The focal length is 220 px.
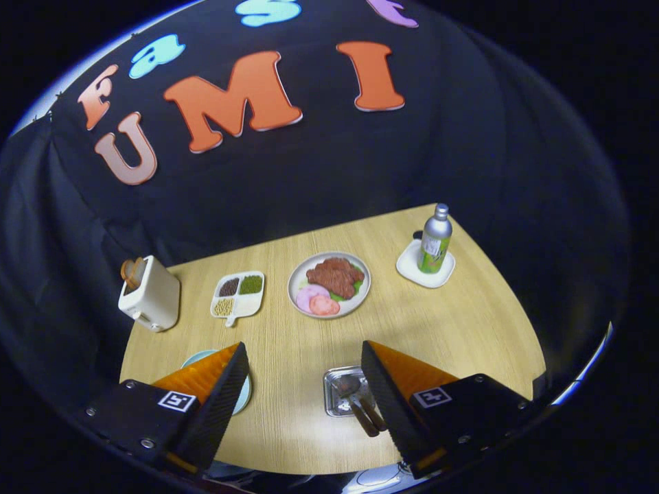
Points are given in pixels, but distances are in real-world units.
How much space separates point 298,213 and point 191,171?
433 mm

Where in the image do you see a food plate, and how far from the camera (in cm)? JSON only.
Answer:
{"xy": [329, 285], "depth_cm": 53.0}

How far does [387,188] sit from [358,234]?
0.229m

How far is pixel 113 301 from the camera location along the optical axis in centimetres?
71.0

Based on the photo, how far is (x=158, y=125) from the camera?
18.60 inches

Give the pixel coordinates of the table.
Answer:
[298,425]

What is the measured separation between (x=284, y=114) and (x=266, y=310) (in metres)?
0.639

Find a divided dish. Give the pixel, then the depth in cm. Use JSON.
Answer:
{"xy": [238, 295], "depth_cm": 56.5}

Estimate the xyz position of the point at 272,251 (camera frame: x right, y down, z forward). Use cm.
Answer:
(-18.8, 1.6, 73.5)

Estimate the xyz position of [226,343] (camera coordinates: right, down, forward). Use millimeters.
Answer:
(-245, 270, 460)

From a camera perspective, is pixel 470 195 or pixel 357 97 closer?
pixel 357 97

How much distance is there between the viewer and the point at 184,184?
2.169ft

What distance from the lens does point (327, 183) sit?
73.5 cm

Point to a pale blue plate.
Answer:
[243, 397]

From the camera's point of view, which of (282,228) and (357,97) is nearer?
(357,97)

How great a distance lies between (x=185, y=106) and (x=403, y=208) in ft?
2.873

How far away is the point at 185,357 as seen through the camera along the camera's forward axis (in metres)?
0.426

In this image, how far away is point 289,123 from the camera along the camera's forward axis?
0.573 m

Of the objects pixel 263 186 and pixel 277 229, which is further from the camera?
pixel 277 229

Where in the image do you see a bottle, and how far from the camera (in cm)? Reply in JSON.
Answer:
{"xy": [435, 240], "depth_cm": 44.5}

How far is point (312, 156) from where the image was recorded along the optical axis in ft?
2.168

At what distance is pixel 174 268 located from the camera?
770 millimetres

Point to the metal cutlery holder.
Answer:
(339,394)
